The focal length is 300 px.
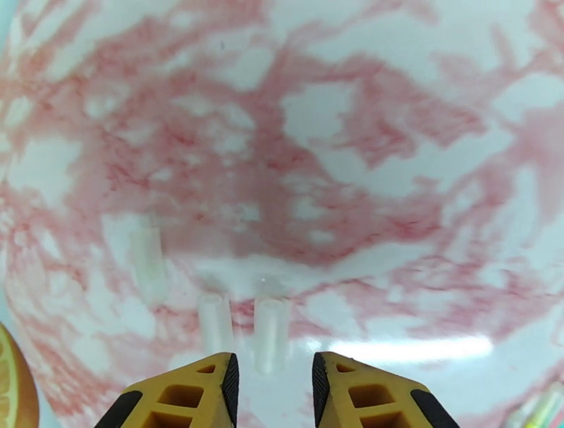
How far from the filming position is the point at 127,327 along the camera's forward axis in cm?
15.2

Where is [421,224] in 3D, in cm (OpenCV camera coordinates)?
(6.0, 0.3, 11.3)

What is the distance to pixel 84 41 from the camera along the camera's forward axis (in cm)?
12.9

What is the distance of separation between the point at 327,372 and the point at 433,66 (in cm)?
12.2

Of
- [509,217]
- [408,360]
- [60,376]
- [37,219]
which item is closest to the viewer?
[509,217]

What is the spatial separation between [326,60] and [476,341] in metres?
0.152

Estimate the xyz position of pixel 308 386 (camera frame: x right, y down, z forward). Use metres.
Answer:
(0.017, 0.087, 0.135)

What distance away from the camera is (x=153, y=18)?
119 millimetres

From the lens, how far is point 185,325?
0.468 feet

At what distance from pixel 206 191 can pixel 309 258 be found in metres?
0.053

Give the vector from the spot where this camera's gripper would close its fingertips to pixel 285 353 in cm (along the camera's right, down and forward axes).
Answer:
(0.3, 1.7, 4.4)

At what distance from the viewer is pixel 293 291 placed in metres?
0.128

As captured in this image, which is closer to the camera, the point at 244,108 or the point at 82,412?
the point at 244,108

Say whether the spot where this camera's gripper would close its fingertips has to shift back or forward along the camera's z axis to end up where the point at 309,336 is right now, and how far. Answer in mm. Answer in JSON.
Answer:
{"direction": "forward", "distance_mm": 40}

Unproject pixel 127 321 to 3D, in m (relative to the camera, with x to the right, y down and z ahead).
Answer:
(-0.087, 0.061, 0.152)

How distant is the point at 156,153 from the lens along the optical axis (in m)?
0.130

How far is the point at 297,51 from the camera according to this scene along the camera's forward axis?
0.110 meters

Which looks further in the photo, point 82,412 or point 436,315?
point 82,412

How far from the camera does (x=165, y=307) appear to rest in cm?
14.3

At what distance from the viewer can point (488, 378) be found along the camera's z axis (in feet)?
0.378

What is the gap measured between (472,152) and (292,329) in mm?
113

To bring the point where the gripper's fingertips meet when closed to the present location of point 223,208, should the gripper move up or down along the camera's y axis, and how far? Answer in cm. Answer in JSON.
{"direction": "up", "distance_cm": 5.2}

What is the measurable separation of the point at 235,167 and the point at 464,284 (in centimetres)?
11.5

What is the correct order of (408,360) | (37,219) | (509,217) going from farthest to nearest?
(37,219) > (408,360) > (509,217)

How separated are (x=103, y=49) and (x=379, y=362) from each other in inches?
8.84

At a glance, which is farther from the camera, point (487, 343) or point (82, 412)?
point (82, 412)

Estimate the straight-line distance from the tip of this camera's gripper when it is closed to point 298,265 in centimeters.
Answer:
4.6
